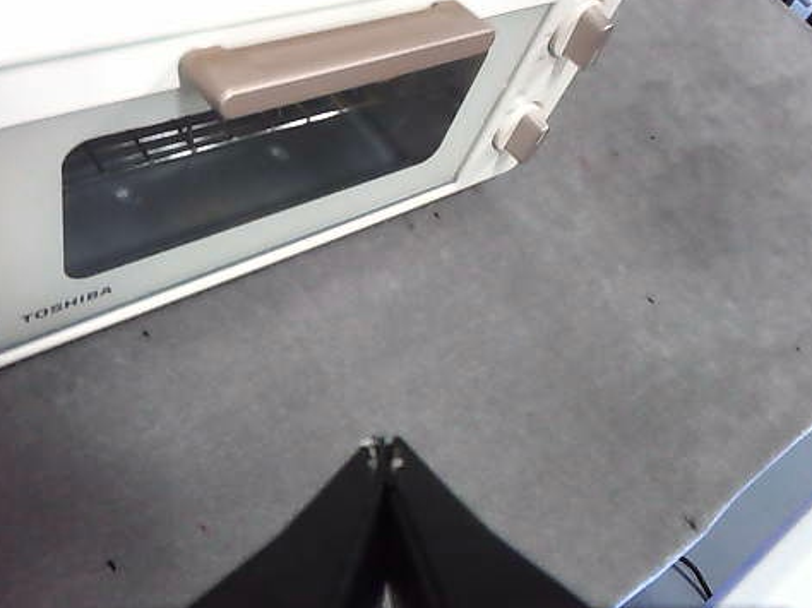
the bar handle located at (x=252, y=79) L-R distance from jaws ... Left 4.6 cm
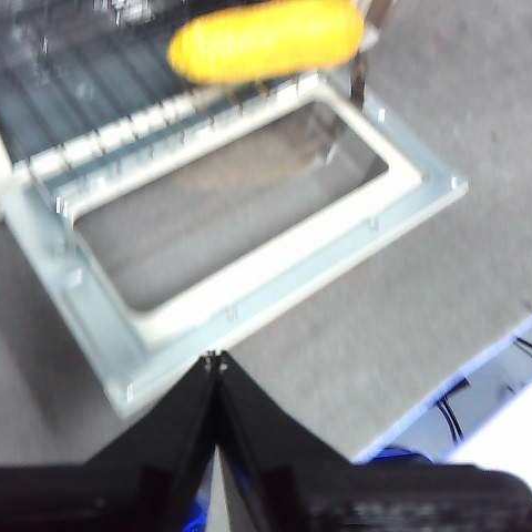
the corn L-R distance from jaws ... Right 4.0 cm
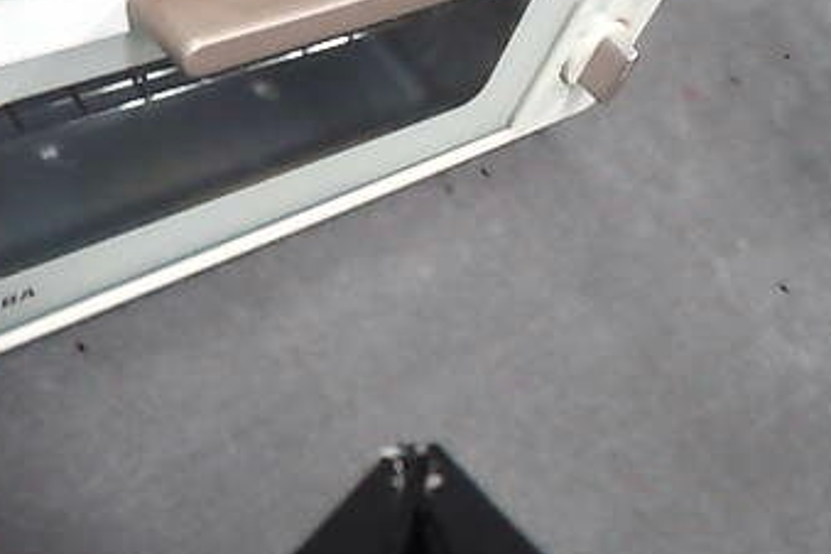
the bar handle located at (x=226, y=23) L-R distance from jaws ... Left 4.8 cm
